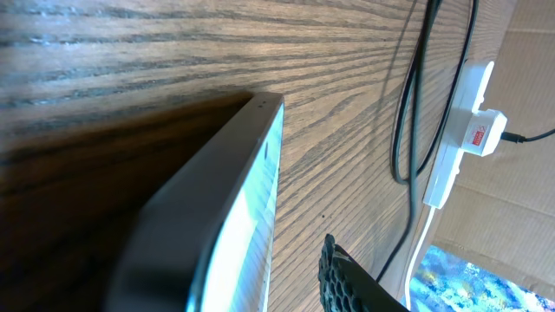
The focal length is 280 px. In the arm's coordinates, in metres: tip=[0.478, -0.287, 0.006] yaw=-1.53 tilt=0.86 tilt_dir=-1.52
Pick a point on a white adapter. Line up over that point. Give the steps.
White adapter: pixel (474, 126)
Where the gripper would land: (243, 234)
Error right in the picture ~ 0.343 m
Error up in the picture ~ -0.040 m, ignoring height (the point only appears above the landing spot because of the viewpoint)
Picture right, in the arm's axes = (cos(yaw), sin(yaw)) = (cos(-1.53), sin(-1.53)) = (0.041, -0.999)
Picture up, in the arm's axes = (-sin(yaw), cos(yaw)) = (0.999, 0.041)
Move = error right * picture right + error up * picture up = 0.343 * (0.041, -0.999) + (-0.040) * (0.999, 0.041) = (-0.026, -0.344) m
Goal = tip + move = (0.478, -0.287) + (-0.026, -0.344) = (0.452, -0.631) m
Distance to move = sqrt((-0.026)**2 + (-0.344)**2) = 0.345 m
Already lined up (within 0.02 m)? 0.345 >= 0.02, so no
